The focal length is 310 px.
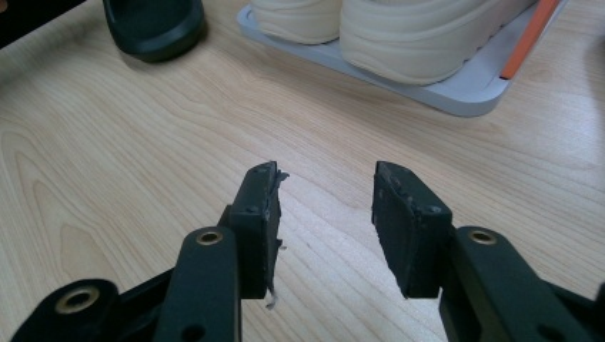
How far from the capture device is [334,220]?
0.576 ft

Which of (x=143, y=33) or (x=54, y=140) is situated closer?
(x=54, y=140)

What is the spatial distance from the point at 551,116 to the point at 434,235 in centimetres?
17.5

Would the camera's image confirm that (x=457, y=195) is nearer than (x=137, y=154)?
Yes

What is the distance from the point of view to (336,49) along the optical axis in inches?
9.53

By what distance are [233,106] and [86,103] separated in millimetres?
149

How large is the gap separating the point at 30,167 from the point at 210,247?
0.878ft

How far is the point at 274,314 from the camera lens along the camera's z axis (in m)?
0.153

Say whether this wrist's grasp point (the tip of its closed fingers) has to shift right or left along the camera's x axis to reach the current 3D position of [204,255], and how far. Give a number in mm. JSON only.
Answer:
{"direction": "left", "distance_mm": 29}

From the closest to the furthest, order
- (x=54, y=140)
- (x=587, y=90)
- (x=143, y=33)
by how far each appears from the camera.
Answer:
1. (x=587, y=90)
2. (x=54, y=140)
3. (x=143, y=33)

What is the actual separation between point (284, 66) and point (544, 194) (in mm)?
200

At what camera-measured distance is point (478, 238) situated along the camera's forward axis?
69 millimetres

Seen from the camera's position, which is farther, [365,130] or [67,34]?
[67,34]

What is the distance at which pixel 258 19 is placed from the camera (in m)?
0.246

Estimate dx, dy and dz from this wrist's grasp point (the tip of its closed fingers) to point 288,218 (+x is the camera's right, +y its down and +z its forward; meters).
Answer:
(-0.016, 0.021, 0.069)

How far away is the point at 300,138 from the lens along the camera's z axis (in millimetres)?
213

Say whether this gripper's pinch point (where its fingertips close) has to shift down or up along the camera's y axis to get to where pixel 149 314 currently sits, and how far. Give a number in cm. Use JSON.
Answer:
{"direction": "down", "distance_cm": 2.2}

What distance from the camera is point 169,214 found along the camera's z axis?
0.648 ft

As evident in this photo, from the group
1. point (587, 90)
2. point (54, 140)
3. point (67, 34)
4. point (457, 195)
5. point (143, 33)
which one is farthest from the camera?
point (67, 34)

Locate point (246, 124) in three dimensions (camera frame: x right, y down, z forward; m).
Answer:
(-0.041, -0.034, 0.230)

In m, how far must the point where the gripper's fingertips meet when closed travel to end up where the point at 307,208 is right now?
0.072

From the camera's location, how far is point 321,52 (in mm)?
244

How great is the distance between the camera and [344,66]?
236 millimetres

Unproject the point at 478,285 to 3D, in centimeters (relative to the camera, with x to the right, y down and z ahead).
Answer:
(3.2, 2.1, 5.6)

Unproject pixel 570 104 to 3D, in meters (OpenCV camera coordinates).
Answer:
(0.166, -0.041, 0.191)

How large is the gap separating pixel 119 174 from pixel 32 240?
67 millimetres

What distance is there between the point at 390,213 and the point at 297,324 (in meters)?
0.090
